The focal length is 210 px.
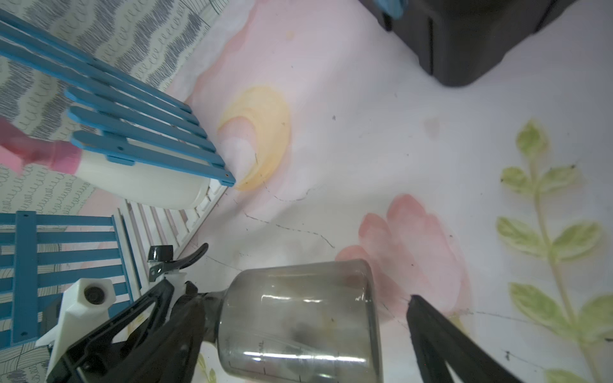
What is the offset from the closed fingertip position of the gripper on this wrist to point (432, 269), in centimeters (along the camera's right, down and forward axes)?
(11.0, 1.5, 8.9)

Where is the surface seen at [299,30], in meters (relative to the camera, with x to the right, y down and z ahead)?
(-0.005, -0.205, 0.302)

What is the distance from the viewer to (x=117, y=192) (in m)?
0.250

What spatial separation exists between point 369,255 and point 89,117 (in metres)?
0.301

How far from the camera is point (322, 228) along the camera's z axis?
240 mm

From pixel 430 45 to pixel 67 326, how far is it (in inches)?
14.93

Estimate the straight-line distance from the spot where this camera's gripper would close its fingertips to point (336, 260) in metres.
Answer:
0.138

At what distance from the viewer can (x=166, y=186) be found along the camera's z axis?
27.1 centimetres

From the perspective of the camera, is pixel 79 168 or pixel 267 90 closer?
pixel 79 168

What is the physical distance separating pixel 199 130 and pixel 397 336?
0.377m

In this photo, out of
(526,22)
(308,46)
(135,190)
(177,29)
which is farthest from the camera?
(177,29)

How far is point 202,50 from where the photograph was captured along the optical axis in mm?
421

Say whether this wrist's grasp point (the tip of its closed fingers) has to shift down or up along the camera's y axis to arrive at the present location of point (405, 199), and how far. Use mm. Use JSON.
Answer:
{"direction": "up", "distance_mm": 40}

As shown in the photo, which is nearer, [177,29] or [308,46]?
[308,46]

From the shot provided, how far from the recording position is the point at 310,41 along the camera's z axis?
28.9 centimetres

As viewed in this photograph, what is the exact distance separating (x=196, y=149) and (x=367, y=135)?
0.233 metres

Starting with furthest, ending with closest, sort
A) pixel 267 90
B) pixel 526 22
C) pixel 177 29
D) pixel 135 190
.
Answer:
pixel 177 29, pixel 267 90, pixel 135 190, pixel 526 22

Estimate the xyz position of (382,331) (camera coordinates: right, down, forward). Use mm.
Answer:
(72, 123, 196)

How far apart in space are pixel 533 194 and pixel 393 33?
192 mm

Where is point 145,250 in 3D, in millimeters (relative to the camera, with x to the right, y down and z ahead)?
(-282, 106, 382)

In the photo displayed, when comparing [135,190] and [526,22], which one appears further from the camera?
[135,190]

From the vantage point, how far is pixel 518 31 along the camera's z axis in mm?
152

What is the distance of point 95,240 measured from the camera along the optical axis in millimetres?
415

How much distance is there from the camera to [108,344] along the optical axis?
0.172m

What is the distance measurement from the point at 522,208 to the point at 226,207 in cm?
32.4

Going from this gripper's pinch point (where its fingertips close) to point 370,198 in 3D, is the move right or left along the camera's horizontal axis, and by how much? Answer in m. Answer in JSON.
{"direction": "right", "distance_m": 0.067}

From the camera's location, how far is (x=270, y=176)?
28.9cm
